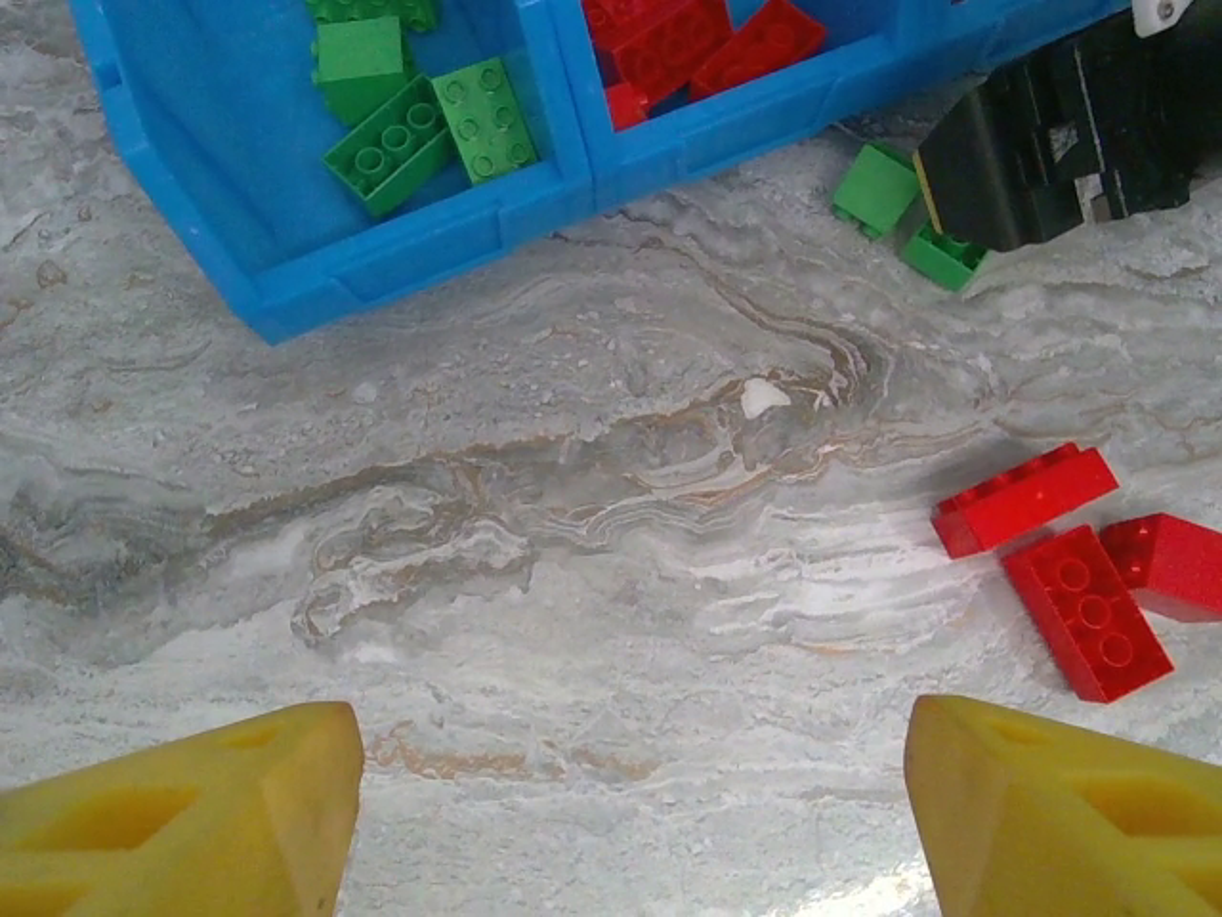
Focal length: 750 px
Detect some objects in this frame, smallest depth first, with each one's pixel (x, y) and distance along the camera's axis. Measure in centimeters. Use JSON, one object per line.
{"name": "red toy brick", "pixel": [1171, 564], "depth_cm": 28.9}
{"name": "red toy brick", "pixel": [1011, 505], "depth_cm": 29.6}
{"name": "red toy brick", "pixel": [1096, 635], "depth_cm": 29.7}
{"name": "green toy brick", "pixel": [478, 104], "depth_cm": 32.4}
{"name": "red toy brick", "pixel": [625, 104], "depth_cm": 33.3}
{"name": "green toy brick", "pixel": [363, 63], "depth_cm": 33.9}
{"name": "blue plastic bin", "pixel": [214, 107], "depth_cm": 34.2}
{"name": "red toy brick", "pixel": [657, 52], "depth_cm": 34.7}
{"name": "green toy brick", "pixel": [405, 142], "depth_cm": 34.9}
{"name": "red toy brick", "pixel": [778, 37], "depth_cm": 35.5}

